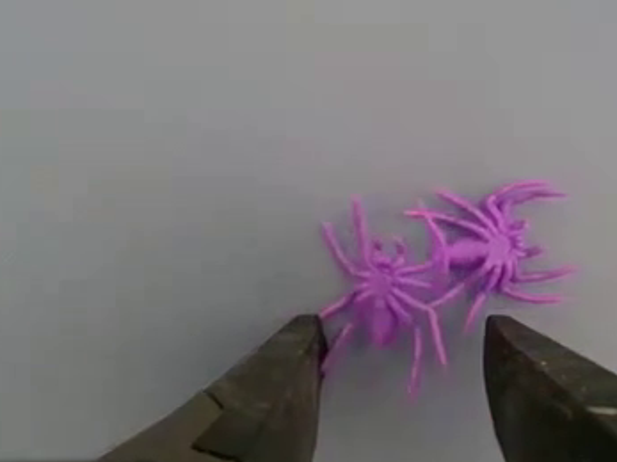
sideways and up-down TCP shift to the purple spider at <381, 304>	left: 0.1 inches; up: 0.4 inches
